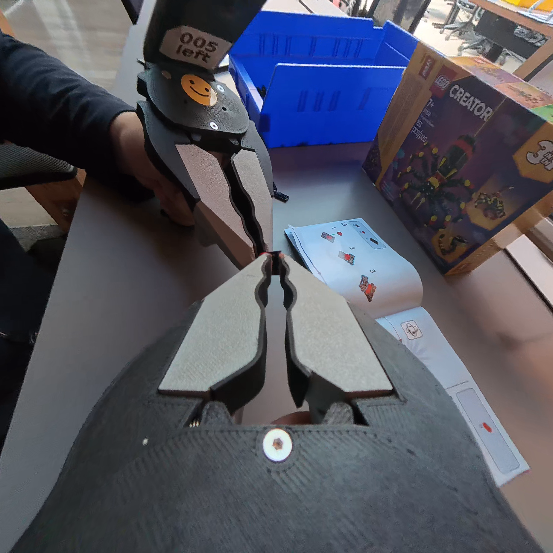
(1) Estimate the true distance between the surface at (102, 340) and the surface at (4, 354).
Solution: I'd say 0.111 meters.
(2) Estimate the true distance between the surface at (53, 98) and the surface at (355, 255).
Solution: I'd say 0.322 meters.
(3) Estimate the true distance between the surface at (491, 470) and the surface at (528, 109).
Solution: I'd say 0.263 meters.
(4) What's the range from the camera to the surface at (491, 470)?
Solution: Roughly 0.171 meters from the viewpoint.
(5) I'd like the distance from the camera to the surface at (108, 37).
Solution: I'd estimate 2.484 meters.
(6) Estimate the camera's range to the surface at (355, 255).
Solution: Maybe 0.245 meters.
